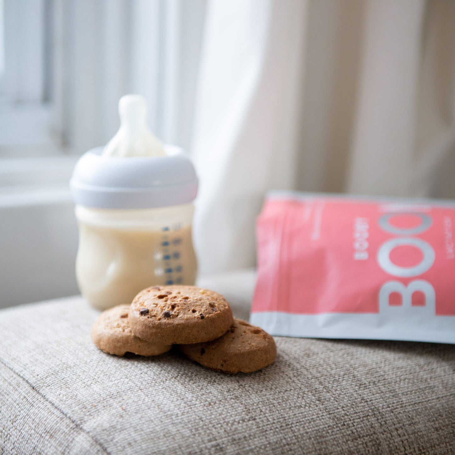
Query: Please determine whether the stack of cookies at pixel (184, 329) is closer to the camera than the baby bottle at pixel (133, 213). Answer yes or no.
Result: yes
Query: I want to know how far the silicone bottle nipple at pixel (133, 131) is from the camera. [centimetres]
Result: 44.8 cm
Query: What's the depth of the white bottle cap ring at pixel (134, 180) in this frame (centimetres)?
Result: 42.5 cm
